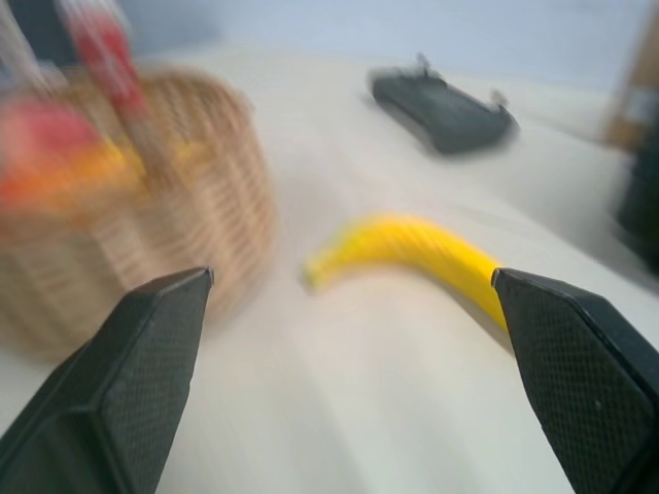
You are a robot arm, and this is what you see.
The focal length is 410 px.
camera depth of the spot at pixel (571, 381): 71 mm.
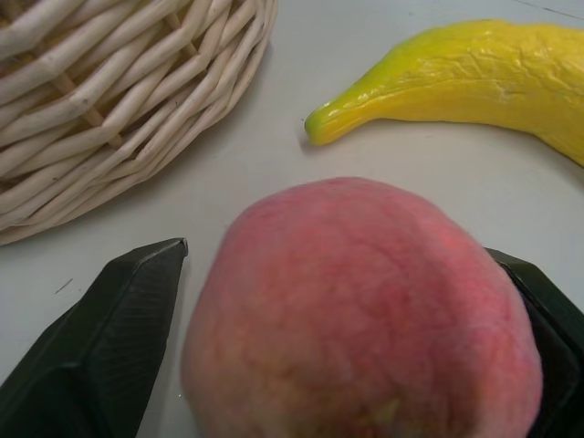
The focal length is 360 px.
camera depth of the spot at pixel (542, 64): 109 mm.
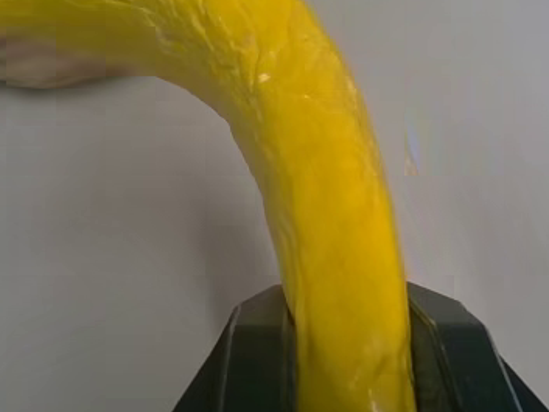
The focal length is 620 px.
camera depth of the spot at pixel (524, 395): 62 mm.
